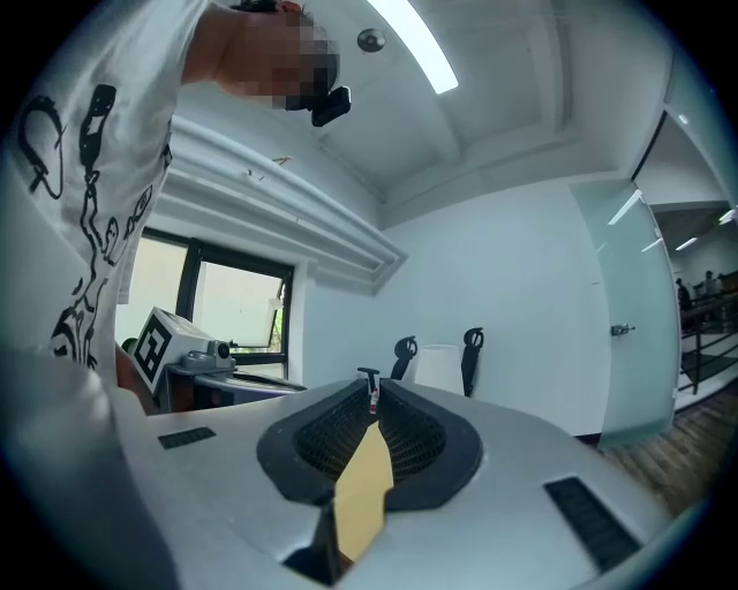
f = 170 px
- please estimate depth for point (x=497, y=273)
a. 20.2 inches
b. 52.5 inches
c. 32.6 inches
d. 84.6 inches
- b
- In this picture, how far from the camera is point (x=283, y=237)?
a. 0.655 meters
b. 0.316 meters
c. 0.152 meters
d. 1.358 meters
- d
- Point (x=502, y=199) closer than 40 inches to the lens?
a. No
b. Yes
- a
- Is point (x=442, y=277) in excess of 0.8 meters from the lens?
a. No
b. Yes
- b
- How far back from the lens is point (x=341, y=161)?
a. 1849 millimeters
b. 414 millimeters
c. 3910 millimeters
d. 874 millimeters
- a
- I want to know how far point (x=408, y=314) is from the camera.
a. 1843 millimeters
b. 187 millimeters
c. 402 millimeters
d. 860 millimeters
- a
